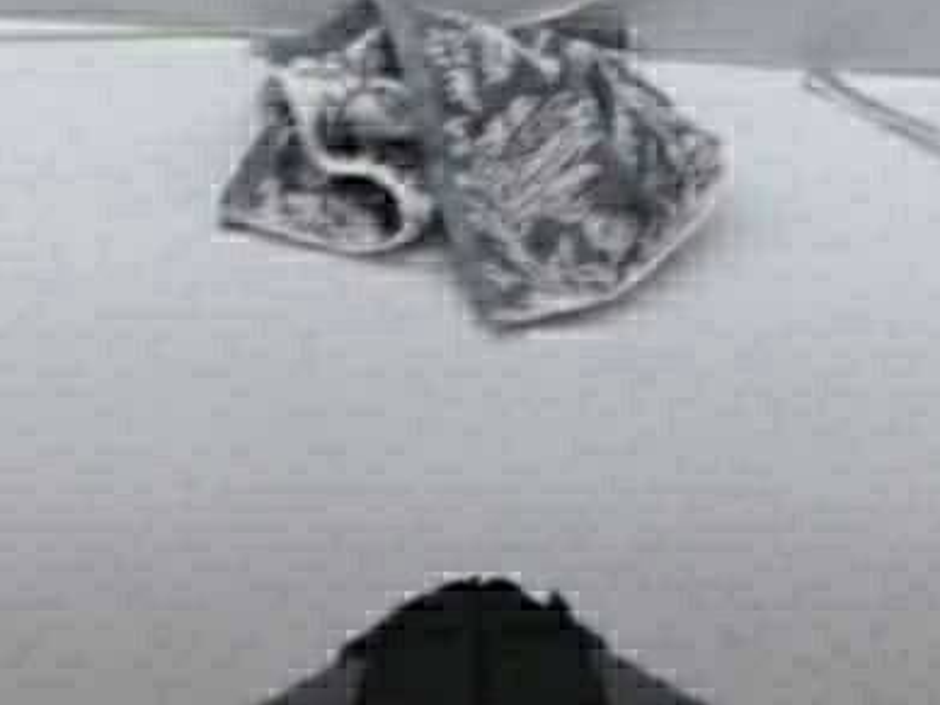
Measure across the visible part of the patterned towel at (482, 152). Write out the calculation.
Actual size ≈ 22.0 cm
Opposite edges: (262, 96), (705, 210)
Size in the image = √((705 − 262)² + (210 − 96)²) = 457 px
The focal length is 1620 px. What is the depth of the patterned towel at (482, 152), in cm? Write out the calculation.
Depth = focal length × actual size / size in the image = 1620 × 22.0 / 457 = 78.0 cm
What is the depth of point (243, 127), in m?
0.791
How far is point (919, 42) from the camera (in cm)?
87.0
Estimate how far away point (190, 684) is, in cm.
59.5
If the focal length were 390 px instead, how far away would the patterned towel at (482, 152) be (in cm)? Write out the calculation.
Depth = focal length × actual size / size in the image = 390 × 22.0 / 457 = 18.8 cm
